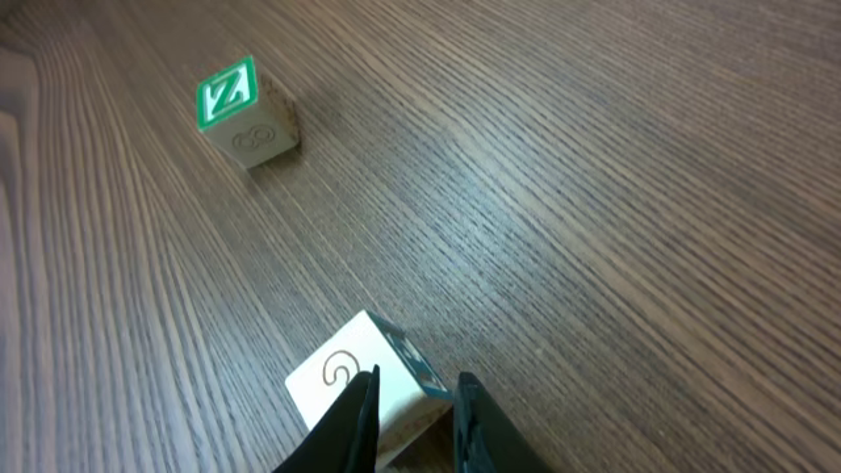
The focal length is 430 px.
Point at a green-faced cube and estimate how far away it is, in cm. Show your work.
Position in the image: (246, 112)
Opposite edges: (220, 71), (267, 157)
Size in pixels = √((267 - 220)² + (157 - 71)²) = 98 px
Physical size ≈ 4.1 cm
Depth = focal length · physical size / size in pixels = 430 · 4.1 / 98 = 18.0 cm
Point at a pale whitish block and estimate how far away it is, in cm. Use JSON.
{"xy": [369, 342], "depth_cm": 11.4}
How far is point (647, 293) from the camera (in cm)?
12.2
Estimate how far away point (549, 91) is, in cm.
16.0
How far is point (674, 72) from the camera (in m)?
0.145
